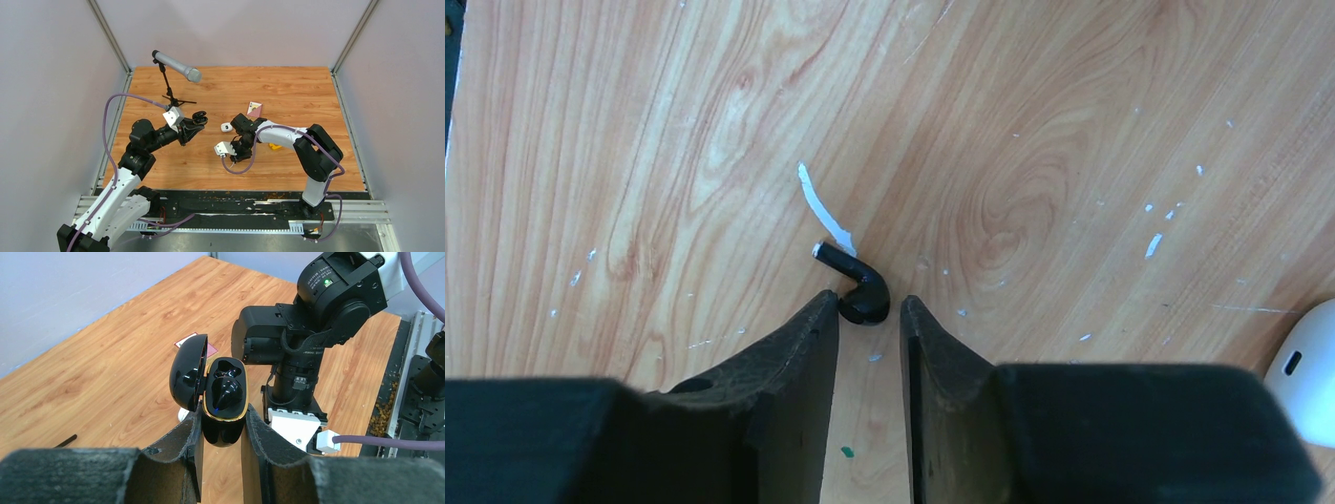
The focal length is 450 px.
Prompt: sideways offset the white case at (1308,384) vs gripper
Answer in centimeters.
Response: 14.2 right

